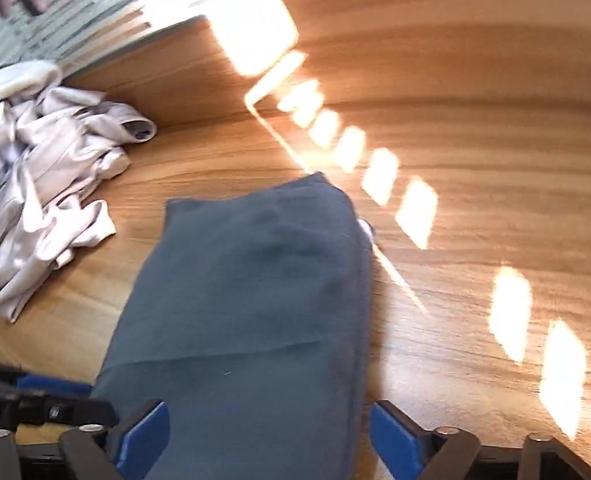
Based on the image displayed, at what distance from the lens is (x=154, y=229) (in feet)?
1.28

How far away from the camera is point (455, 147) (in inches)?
11.54

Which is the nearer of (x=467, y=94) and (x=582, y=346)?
(x=582, y=346)

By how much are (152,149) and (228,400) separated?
1.328 ft

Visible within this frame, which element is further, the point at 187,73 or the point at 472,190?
the point at 187,73

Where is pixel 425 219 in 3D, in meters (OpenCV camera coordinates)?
(0.083, -0.015, 0.264)

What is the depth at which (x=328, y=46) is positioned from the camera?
38.6cm

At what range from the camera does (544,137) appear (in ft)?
0.86

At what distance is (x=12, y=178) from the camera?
0.47 metres

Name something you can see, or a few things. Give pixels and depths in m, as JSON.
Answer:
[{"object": "dark grey folded garment", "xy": [253, 322], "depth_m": 0.221}, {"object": "wooden back panel", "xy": [512, 51], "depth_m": 0.295}]

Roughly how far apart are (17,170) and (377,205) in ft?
1.55

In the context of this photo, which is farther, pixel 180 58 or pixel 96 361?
pixel 180 58

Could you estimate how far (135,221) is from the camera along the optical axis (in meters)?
0.41

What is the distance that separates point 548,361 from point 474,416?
47 millimetres

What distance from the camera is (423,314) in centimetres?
22.4

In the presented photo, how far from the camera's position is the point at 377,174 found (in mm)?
308

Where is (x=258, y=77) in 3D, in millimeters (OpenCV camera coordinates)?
(-38, -181, 448)

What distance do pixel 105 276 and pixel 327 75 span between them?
295 millimetres
